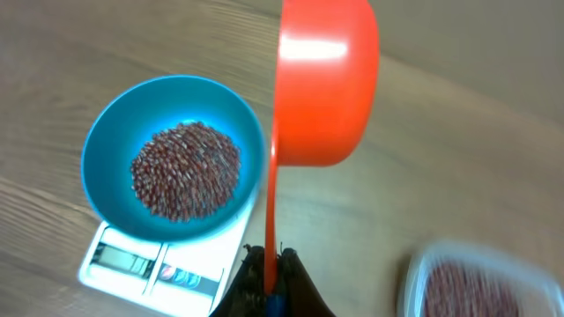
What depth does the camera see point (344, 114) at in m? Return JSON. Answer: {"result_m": 0.093}
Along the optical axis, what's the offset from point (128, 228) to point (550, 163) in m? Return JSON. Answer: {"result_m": 0.161}
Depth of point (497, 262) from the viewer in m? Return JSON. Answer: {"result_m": 0.287}
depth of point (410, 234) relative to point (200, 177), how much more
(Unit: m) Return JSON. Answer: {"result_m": 0.049}
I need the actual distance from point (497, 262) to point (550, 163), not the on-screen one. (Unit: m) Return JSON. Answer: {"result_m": 0.238}
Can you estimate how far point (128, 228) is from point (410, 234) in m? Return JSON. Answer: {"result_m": 0.324}
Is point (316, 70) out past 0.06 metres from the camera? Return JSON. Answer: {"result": true}
